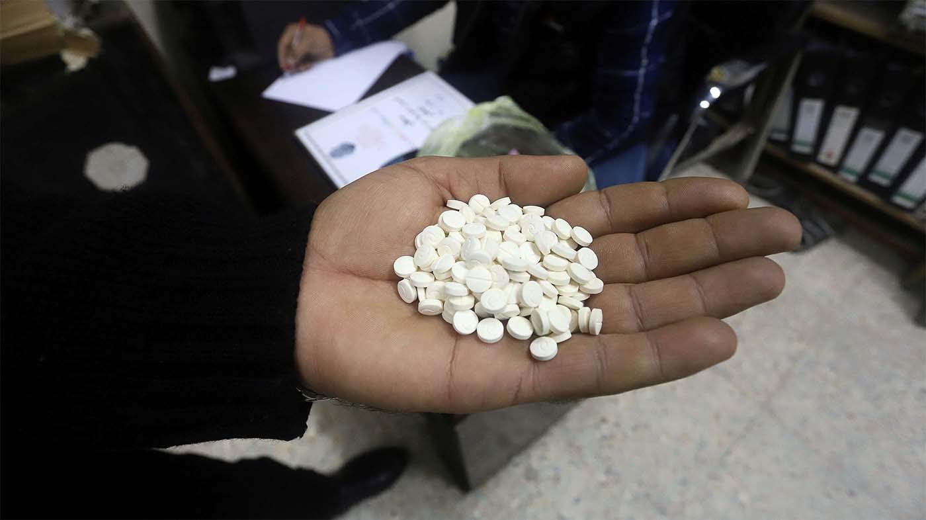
| the black shoe or the binder on shelf seen at x=876, y=122 farther away | the binder on shelf |
| farther object (the surface at x=475, y=67 | the surface at x=409, y=356) | the surface at x=475, y=67 |
| measured depth of the surface at x=893, y=303 | 1.33 m |
| the surface at x=426, y=35 z-depth | 1.70 m |
| 3D dist the surface at x=475, y=67 to the binder on shelf seen at x=876, y=122 | 0.93 m |
